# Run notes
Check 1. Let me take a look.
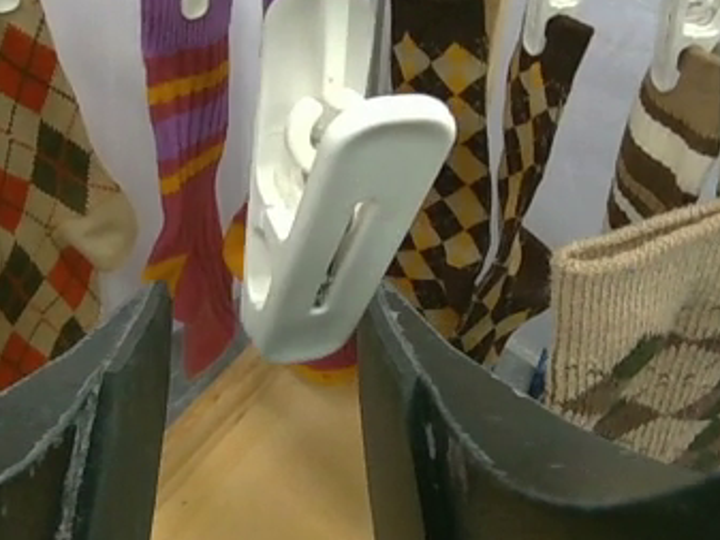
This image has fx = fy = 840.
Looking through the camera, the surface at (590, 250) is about 16.0 centimetres away.
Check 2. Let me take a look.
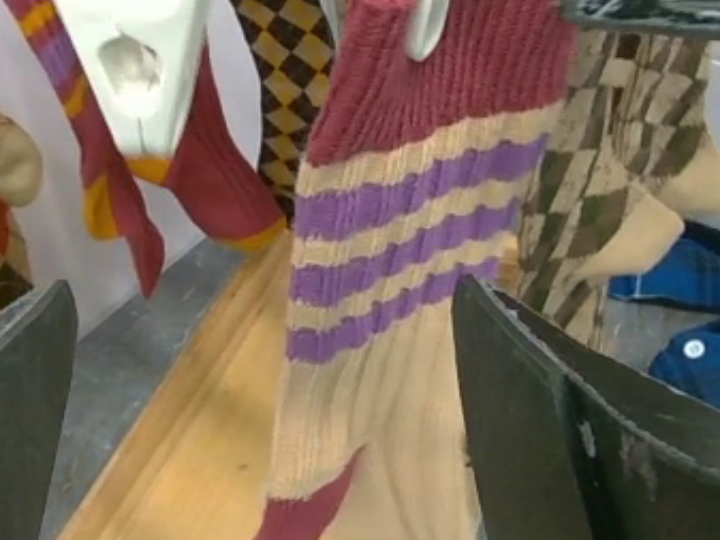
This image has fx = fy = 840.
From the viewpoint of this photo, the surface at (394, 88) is 16.5 centimetres away.
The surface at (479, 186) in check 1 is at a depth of 48.6 centimetres.
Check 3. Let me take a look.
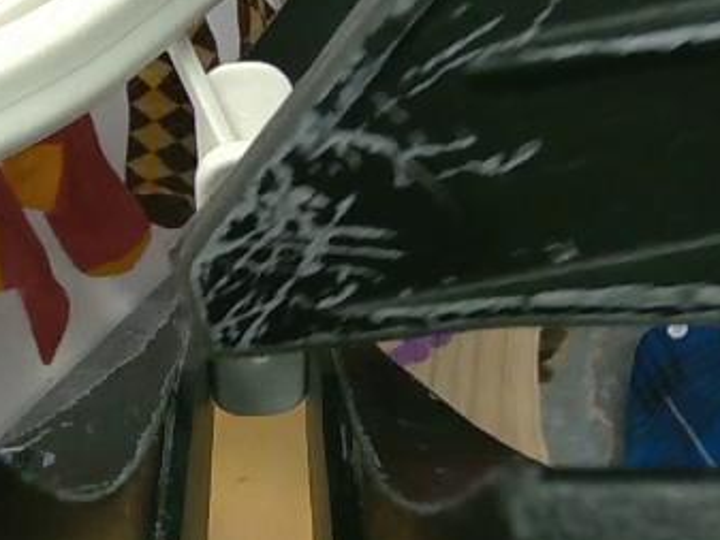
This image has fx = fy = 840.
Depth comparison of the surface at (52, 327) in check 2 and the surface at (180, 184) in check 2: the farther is the surface at (180, 184) in check 2.
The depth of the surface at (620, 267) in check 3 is 7.9 centimetres.
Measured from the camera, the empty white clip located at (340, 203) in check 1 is 9.8 centimetres away.
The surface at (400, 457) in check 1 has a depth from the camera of 9.8 centimetres.
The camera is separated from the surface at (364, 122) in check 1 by 8.8 centimetres.
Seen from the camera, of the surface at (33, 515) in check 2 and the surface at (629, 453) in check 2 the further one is the surface at (33, 515) in check 2.
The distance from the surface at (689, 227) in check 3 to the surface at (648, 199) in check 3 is 0.5 centimetres.
